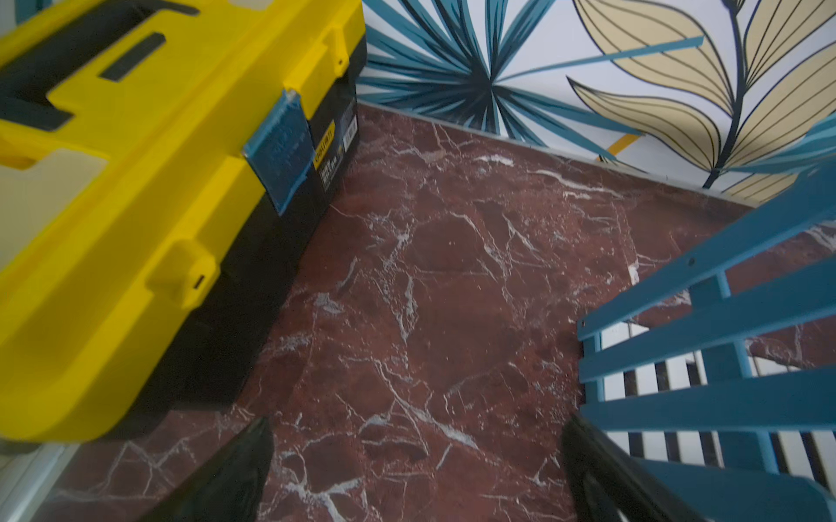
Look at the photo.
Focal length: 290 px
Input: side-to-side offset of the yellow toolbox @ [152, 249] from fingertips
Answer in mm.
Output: Best guess: 128 mm left.
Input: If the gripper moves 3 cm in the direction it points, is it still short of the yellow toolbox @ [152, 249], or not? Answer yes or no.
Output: Yes.
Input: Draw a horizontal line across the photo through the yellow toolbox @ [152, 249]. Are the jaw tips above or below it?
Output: The jaw tips appear below the yellow toolbox @ [152, 249] in the photo.
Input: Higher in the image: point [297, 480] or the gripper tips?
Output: In the image, the gripper tips appear higher than point [297, 480].
